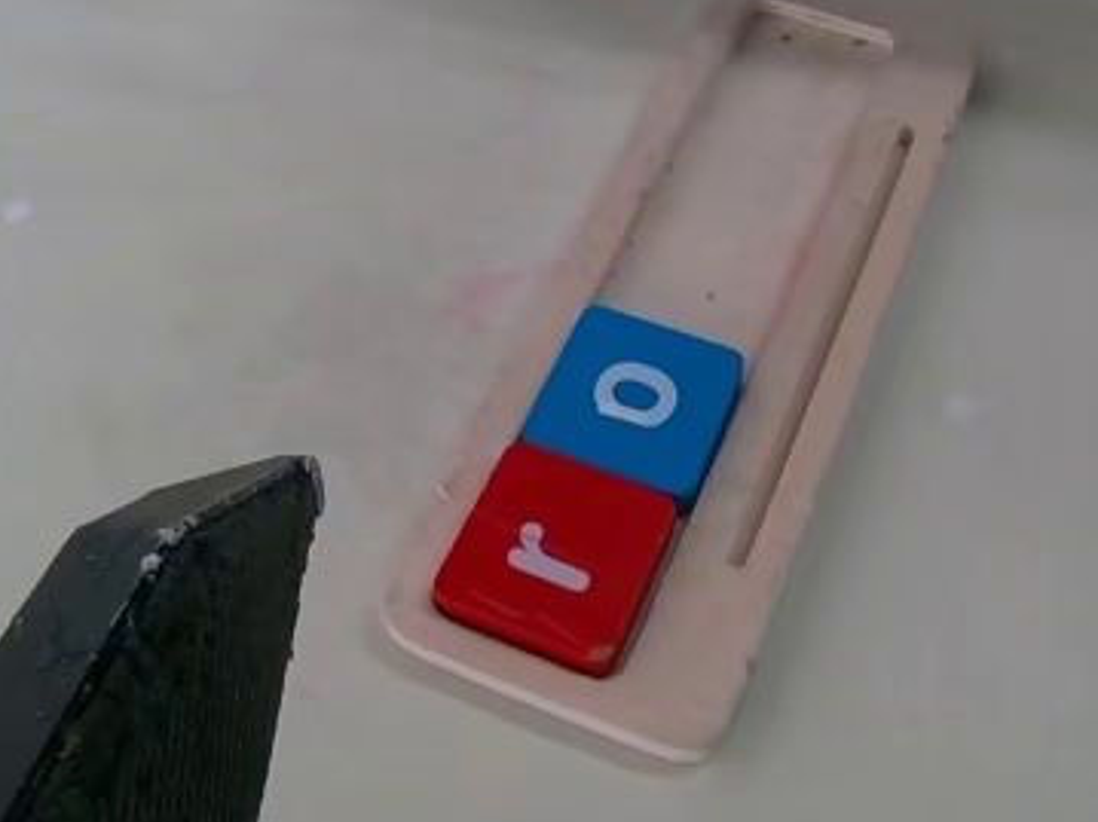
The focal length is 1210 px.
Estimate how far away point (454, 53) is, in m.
0.270
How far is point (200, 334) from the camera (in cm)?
23.1
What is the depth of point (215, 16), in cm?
27.4
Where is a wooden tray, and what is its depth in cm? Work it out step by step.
Location: (756, 215)
Edges: (536, 296), (842, 420)
Span in the image = sqrt((842 - 536)**2 + (420 - 296)**2) = 330 px
Physical span ~ 6.3 cm
Distance = focal length * physical span / span in the image = 1210 * 6.3 / 330 = 23.1 cm
